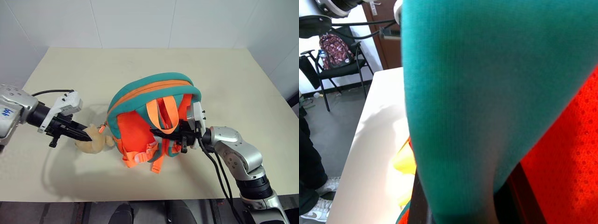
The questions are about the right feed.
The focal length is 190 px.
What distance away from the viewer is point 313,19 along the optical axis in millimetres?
304

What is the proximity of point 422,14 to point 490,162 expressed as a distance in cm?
4.3

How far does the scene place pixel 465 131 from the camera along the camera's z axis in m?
0.050

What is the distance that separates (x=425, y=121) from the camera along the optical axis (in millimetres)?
48

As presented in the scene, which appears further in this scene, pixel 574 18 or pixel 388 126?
pixel 388 126

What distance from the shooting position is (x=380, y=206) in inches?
10.39

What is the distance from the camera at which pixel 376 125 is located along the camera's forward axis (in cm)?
44.5

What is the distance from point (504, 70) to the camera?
0.158 ft

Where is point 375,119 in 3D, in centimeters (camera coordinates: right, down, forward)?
(-17.9, 1.8, 46.7)

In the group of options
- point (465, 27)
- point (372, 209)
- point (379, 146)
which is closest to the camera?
point (465, 27)

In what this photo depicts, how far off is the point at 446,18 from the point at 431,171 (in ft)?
0.128

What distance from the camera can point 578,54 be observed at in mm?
50

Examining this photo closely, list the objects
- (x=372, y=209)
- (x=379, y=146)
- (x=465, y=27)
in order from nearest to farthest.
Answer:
(x=465, y=27) < (x=372, y=209) < (x=379, y=146)

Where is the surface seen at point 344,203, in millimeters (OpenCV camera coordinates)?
(-154, 137, 277)

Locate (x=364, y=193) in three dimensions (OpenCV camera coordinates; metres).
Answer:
(-0.128, 0.126, 0.287)

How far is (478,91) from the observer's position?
0.157ft

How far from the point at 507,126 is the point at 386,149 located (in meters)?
0.347

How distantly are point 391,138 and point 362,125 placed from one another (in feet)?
0.360

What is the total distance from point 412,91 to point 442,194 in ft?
0.101

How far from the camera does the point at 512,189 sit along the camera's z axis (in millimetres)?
62

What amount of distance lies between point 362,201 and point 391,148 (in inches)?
4.28

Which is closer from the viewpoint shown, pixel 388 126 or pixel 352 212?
pixel 352 212

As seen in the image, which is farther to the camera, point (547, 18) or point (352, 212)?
point (352, 212)
